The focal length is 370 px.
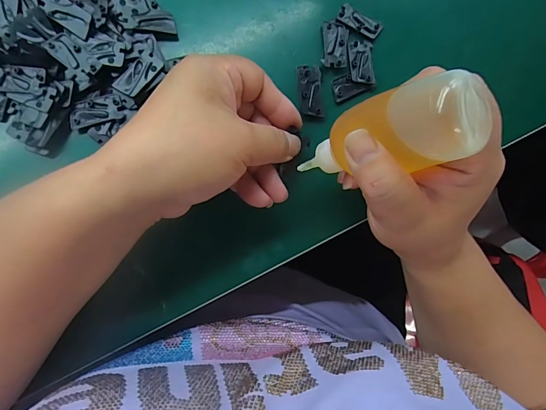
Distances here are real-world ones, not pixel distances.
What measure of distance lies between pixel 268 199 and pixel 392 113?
96mm

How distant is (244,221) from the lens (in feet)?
0.857

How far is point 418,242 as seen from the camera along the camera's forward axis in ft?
0.677

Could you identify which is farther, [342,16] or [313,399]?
[342,16]

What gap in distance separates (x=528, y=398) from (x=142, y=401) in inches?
10.26

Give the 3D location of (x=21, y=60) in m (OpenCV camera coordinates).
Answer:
(-0.160, -0.092, 0.236)

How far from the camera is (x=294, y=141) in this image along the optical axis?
0.242m

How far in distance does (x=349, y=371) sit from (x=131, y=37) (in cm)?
24.9

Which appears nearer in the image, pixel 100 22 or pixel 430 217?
pixel 430 217

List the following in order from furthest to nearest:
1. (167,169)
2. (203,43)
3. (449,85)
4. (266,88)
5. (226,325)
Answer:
(203,43), (226,325), (266,88), (167,169), (449,85)

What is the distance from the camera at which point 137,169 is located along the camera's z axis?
0.575ft

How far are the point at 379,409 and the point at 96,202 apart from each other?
0.168m

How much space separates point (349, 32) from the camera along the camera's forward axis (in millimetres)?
272

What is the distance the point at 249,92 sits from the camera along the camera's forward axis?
22.6 cm

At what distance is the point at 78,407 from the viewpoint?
17.0 centimetres

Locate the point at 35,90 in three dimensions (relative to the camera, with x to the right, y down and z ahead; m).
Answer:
(-0.151, -0.073, 0.235)

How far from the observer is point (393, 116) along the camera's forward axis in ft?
0.539

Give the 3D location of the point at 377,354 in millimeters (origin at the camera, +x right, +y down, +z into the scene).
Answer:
(59, 85, 210)

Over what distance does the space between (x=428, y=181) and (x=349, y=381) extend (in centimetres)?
11.2

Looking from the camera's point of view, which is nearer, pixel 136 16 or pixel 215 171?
pixel 215 171

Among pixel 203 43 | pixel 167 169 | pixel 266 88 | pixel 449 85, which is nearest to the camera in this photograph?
pixel 449 85

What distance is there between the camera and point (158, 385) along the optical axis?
19.1 cm

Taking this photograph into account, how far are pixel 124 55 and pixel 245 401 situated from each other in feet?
0.727
